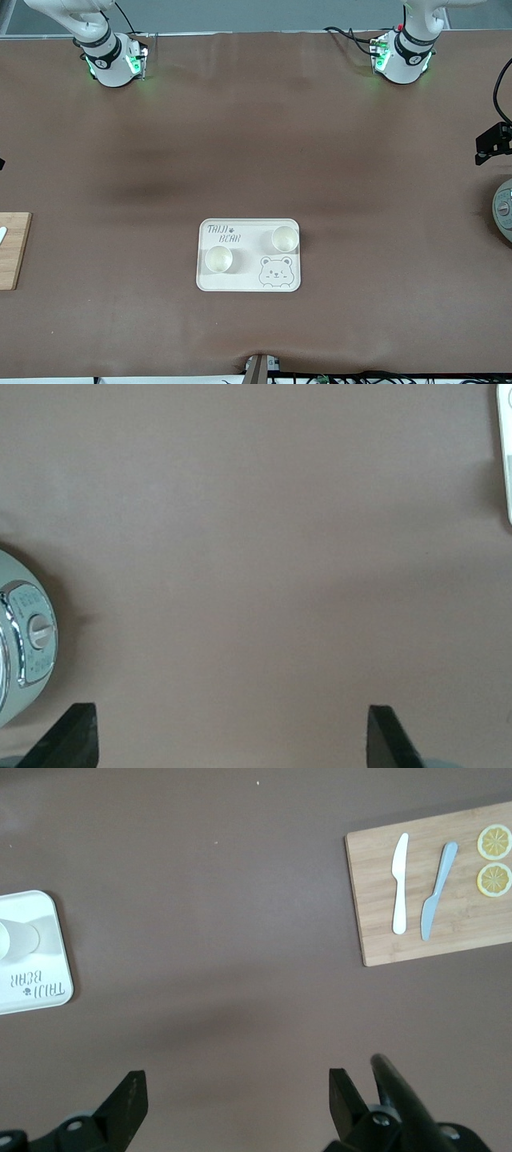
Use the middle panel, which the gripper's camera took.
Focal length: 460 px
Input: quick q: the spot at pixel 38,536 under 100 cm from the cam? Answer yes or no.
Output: Yes.
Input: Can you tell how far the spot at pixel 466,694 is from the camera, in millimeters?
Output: Depth: 630 mm.
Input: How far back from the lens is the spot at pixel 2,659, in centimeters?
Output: Approximately 49.2 cm.
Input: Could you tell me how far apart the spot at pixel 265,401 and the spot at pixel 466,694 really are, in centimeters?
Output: I get 47.7 cm.
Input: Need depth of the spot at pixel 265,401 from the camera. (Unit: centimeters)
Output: 57.7 cm.
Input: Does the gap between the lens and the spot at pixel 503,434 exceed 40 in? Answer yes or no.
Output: No.
